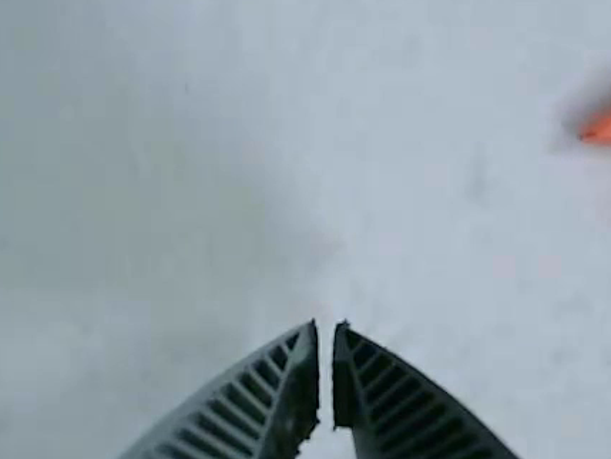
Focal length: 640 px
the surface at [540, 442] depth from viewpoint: 14.3 centimetres.
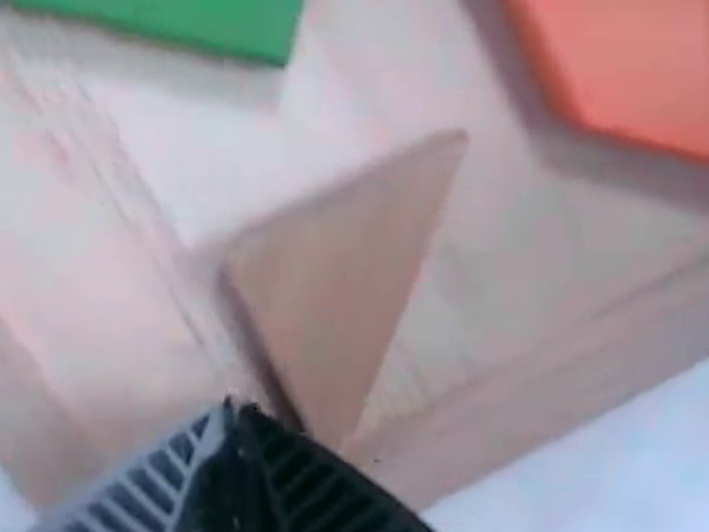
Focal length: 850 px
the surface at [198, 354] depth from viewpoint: 11.9 centimetres.
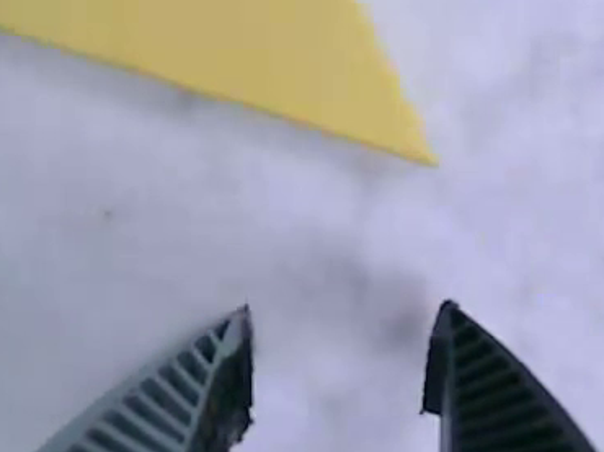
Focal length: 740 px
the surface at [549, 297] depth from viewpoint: 12.6 centimetres.
